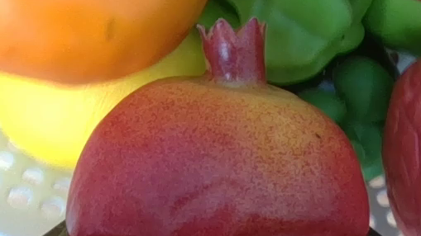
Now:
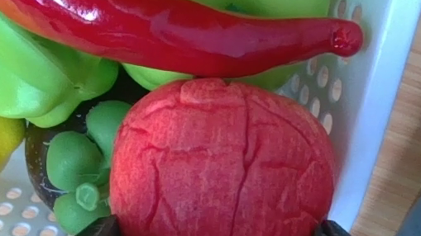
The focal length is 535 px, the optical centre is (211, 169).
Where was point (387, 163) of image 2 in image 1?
out of view
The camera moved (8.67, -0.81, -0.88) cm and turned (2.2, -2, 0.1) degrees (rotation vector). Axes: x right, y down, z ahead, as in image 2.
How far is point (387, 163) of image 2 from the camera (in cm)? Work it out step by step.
In image 1: out of view, so can't triangulate
Estimated depth ≈ 25.3 cm
